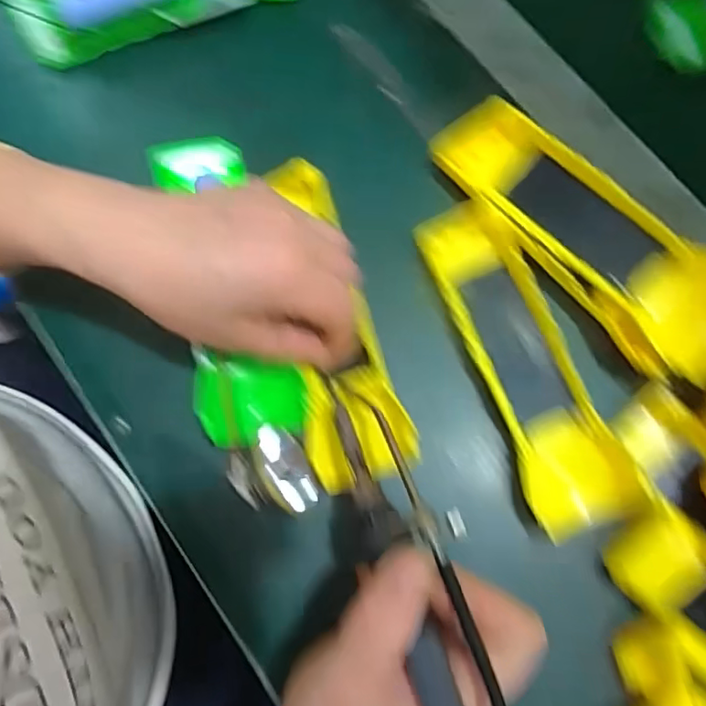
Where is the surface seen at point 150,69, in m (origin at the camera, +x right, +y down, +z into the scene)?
(-0.127, -0.178, 0.360)

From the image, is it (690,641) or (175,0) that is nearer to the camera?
(690,641)

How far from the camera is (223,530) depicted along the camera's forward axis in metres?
0.290

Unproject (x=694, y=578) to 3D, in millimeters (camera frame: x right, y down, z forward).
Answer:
(149, 99, 250)

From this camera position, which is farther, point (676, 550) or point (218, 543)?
point (218, 543)

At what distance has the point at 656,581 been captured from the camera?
25.6 cm

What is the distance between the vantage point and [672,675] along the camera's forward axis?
0.248 metres

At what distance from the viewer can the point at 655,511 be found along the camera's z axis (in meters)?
0.263

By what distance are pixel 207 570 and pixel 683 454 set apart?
0.247m

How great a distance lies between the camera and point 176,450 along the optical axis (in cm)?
29.7

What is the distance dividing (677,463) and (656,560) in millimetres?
56

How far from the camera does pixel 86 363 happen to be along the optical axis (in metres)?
0.308

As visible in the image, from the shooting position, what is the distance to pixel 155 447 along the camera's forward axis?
298mm

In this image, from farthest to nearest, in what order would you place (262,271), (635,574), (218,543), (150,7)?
(150,7) > (218,543) > (635,574) > (262,271)

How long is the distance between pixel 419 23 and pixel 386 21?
0.068 ft

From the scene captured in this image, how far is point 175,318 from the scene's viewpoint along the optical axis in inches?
9.42

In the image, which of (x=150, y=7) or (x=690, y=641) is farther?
(x=150, y=7)

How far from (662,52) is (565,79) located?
0.206 feet

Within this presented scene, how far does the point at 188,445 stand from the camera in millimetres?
297

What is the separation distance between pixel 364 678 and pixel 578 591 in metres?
0.142

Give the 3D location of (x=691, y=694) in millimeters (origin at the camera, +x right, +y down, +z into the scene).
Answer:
(145, 146, 245)

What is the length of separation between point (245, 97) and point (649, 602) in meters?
0.357

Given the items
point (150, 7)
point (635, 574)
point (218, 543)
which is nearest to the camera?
point (635, 574)
